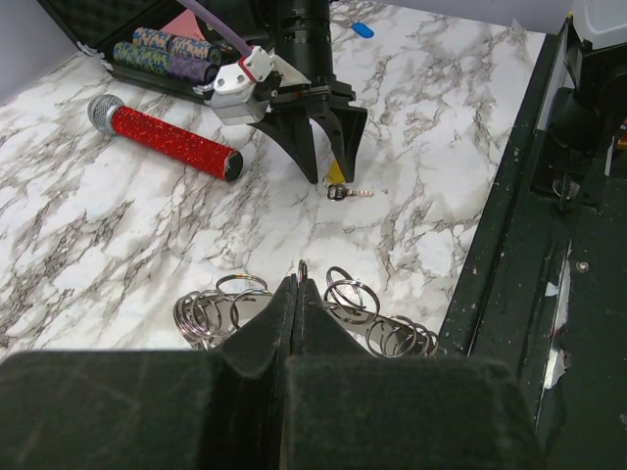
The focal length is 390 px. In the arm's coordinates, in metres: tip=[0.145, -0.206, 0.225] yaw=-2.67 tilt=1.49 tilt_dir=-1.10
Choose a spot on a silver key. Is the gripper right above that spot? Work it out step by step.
Silver key: pixel (338, 191)
Going straight down, the gripper lands at: (327, 407)
Error right in the picture ≈ 0.018 m
Error up in the picture ≈ 0.236 m
Picture right, in the arm's axes = (cos(yaw), sin(yaw)) = (cos(-2.67), sin(-2.67)) = (-0.891, -0.454)
Picture up, in the arm's axes = (-sin(yaw), cos(yaw)) = (0.454, -0.891)
Move = error right × picture right + error up × picture up = 0.018 × (-0.891, -0.454) + 0.236 × (0.454, -0.891) = (0.091, -0.218) m
Goal = tip + move = (0.145, -0.206) + (0.091, -0.218) = (0.236, -0.424) m
Length of the move = √(0.091² + (-0.218)²) = 0.236 m
Lined up (within 0.02 m)? 0.236 ≥ 0.02, so no
